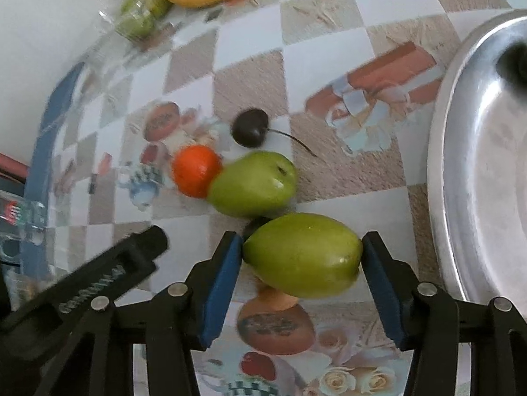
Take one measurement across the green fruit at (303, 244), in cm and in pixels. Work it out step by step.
Actual size ≈ 3.6 cm
Opposite edges: (294, 296), (309, 213)
Apparent size = √((309 − 294)² + (296 − 213)²) = 84 px
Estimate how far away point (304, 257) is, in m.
0.10
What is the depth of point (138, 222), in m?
0.21
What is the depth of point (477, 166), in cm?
12.9
